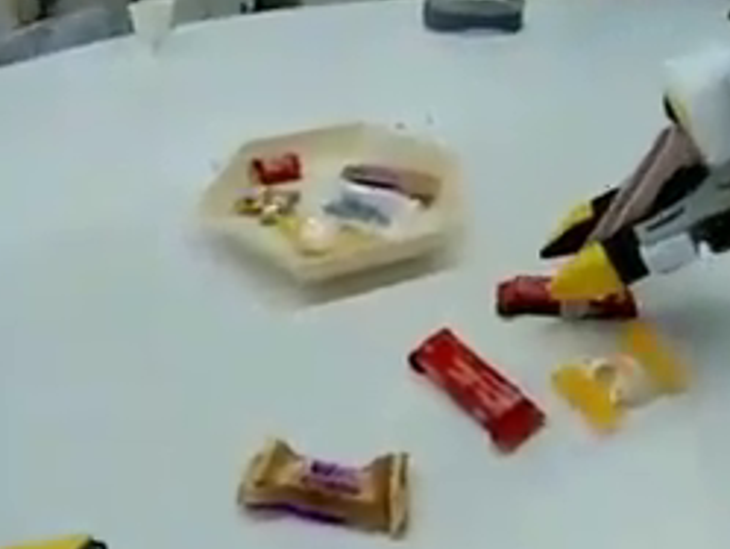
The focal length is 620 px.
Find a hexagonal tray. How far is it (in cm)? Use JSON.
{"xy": [326, 148], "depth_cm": 56.4}
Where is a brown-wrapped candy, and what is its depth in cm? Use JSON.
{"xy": [359, 497], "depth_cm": 27.3}
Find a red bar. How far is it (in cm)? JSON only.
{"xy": [444, 359], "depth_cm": 35.7}
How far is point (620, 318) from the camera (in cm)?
41.0
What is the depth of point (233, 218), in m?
0.47
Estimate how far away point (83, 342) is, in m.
0.36
